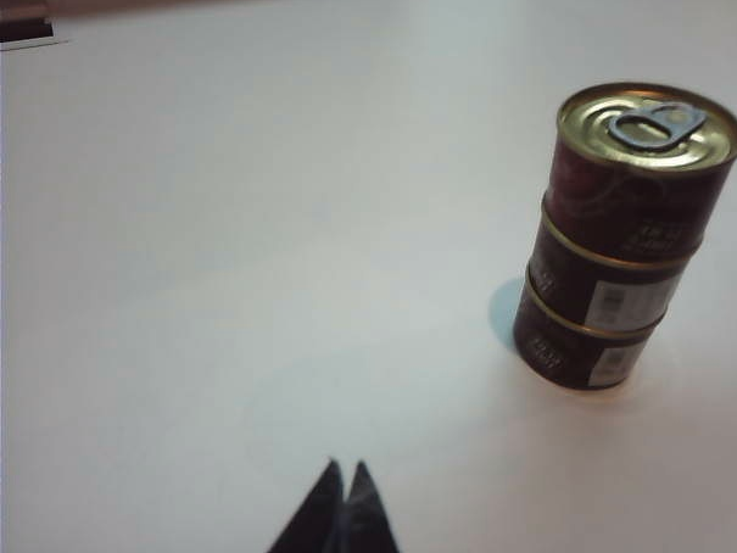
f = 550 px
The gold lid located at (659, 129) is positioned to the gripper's right.
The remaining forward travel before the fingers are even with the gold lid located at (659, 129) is 0.107 m.
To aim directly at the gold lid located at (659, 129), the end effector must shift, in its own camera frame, up.
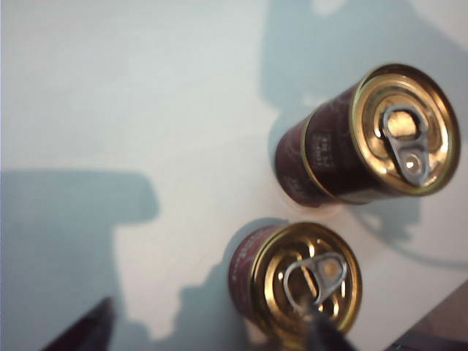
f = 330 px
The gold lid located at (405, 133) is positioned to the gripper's right.
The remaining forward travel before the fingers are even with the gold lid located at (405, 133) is 0.061 m.
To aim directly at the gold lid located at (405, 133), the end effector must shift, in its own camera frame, up.
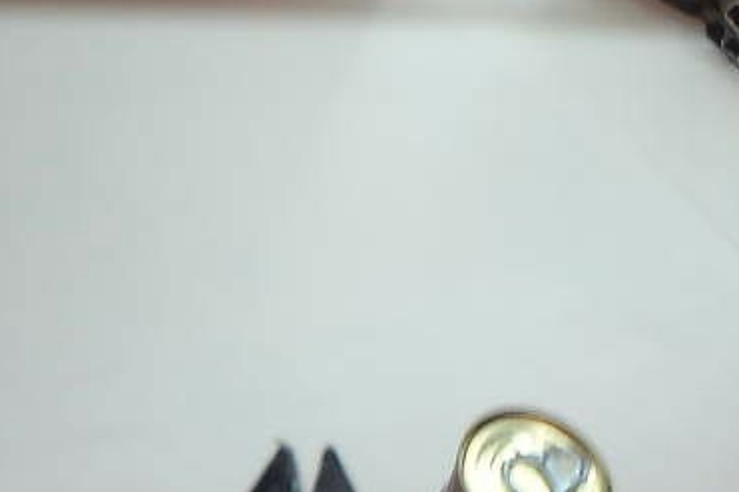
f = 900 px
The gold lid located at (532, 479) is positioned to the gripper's right.
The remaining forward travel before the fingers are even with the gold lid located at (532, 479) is 0.143 m.
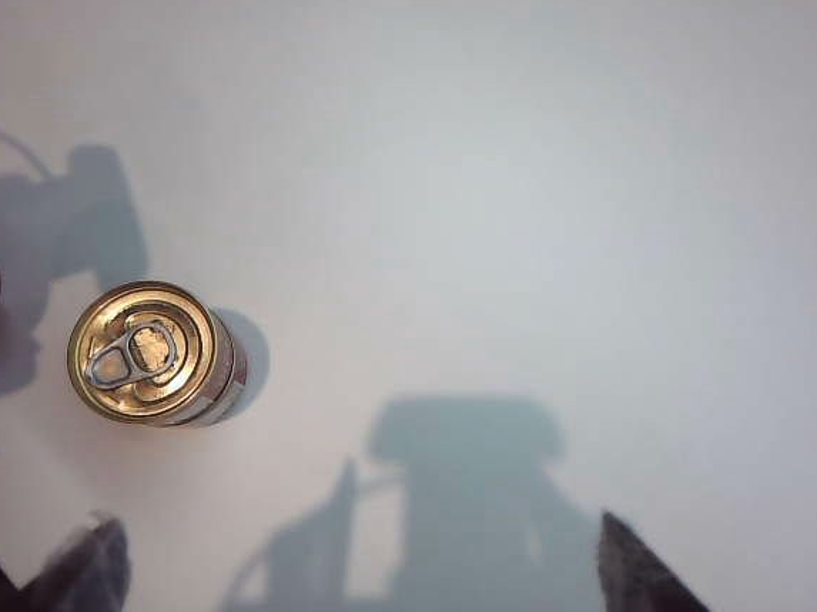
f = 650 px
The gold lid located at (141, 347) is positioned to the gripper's left.
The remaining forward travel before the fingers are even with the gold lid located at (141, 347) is 0.132 m.
